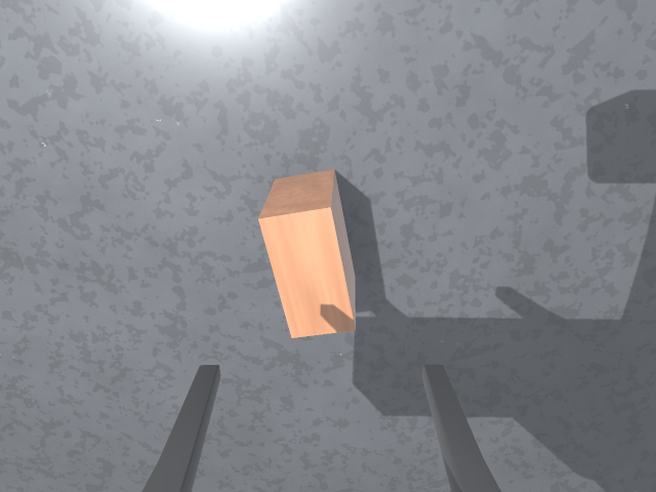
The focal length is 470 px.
Q: What planar nudge makes the fingers point straight at point column 15, row 162?
A: 0.192 meters left, then 0.023 meters up.
Q: What's the horizontal offset of the block from the tool tip in this view?
A: 0.006 meters left.
Q: Compute the distance along the gripper's forward axis from the finger tips to the block.
A: 0.093 meters.
Q: Along the approach direction, how far is point column 15, row 162 past the fingertips?
A: 0.164 meters.
Q: How much further along its pointing direction must the tool tip go to reach the level of point column 202, row 327?
A: 0.158 meters.
